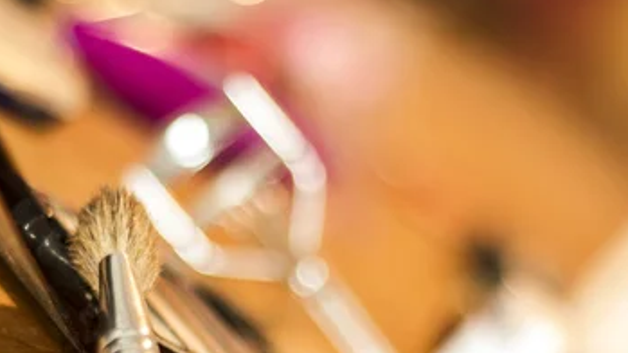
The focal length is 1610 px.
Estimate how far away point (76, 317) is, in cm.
36.4
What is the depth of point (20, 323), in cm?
36.8
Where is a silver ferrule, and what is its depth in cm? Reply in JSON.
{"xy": [123, 317], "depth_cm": 33.8}
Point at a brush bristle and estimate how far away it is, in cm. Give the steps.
Location: (116, 236)
Endpoints: (90, 200), (150, 289)
Apparent size = sqrt((150 - 90)^2 + (289 - 200)^2) = 107 px
Real size ≈ 2.4 cm
Depth = focal length * real size / apparent size = 1610 * 2.4 / 107 = 36.1 cm
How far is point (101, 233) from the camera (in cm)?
36.5
